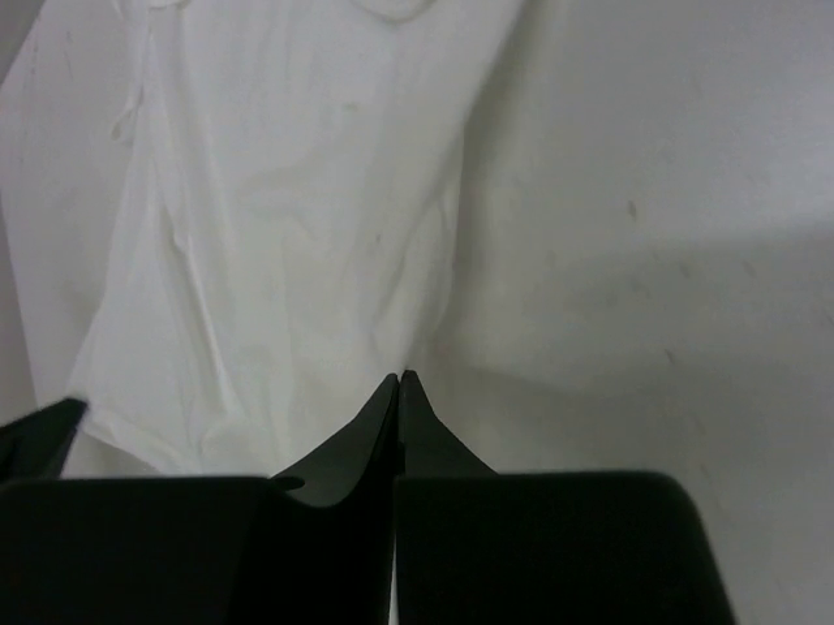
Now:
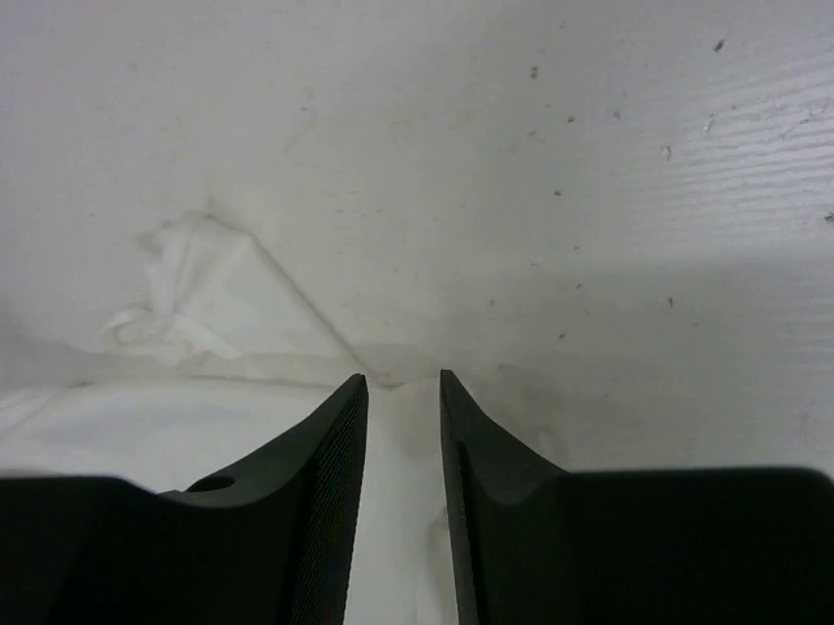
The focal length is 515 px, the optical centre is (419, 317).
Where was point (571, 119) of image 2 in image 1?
[681, 274]
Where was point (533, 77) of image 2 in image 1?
[627, 219]
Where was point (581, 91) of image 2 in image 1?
[694, 242]
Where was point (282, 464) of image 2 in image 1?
on the gripper
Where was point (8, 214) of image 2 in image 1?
[94, 311]
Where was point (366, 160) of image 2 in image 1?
[430, 299]
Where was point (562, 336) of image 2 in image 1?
hidden
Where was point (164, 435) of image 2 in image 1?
hidden
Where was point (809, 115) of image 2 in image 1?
out of view
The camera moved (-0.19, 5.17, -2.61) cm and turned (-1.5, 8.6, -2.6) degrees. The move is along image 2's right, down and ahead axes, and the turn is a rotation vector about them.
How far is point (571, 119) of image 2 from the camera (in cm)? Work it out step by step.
In image 1: (681, 274)
Lens distortion: small
Corrected for the turn = (681, 274) rotated by (1.5, -8.6, 2.6) degrees = (592, 273)
Disparity in y = 273 - 119 = 154 px
Pixels from centre = 273 - 317 = -44 px
Depth = (focal length * move down - pixels from centre * move ahead) / disparity = (515 * 5.17 - (-44) * (-2.61)) / 154 = (2662.55 - 114.84) / 154 = 2547.71 / 154 = 16.5 cm
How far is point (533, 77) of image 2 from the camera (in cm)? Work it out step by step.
In image 1: (627, 219)
Lens distortion: small
Corrected for the turn = (627, 219) rotated by (1.5, -8.6, 2.6) degrees = (547, 217)
Disparity in y = 217 - 77 = 140 px
Pixels from centre = 217 - 317 = -100 px
Depth = (focal length * move down - pixels from centre * move ahead) / disparity = (515 * 5.17 - (-100) * (-2.61)) / 140 = (2662.55 - 261) / 140 = 2401.55 / 140 = 17.2 cm
